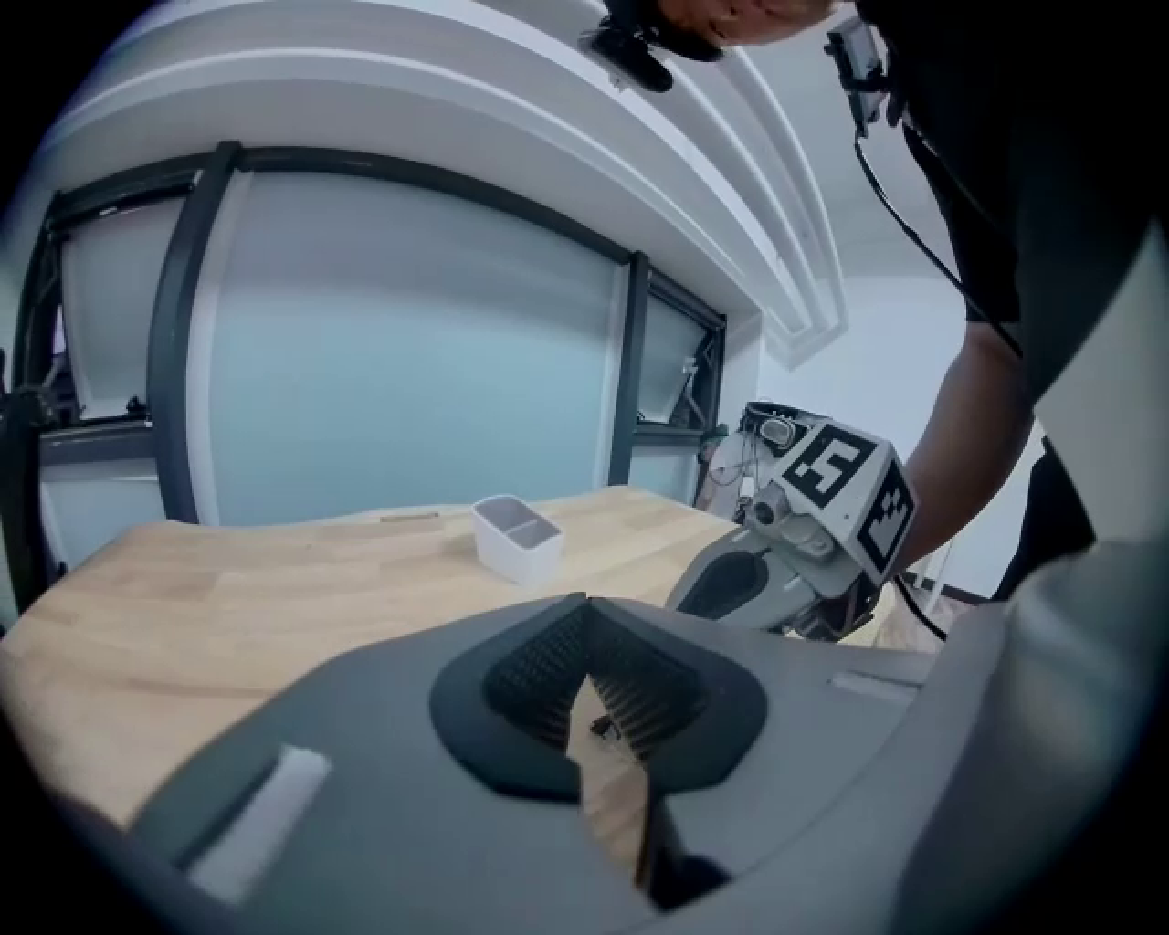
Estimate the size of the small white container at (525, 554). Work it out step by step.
True span ≈ 14.2 cm
Opposite edges: (473, 516), (557, 564)
Span in pixels = sqrt((557 - 473)^2 + (564 - 516)^2) = 97 px
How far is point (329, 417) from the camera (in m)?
0.675
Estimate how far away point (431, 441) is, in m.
0.897
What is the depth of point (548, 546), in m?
0.380
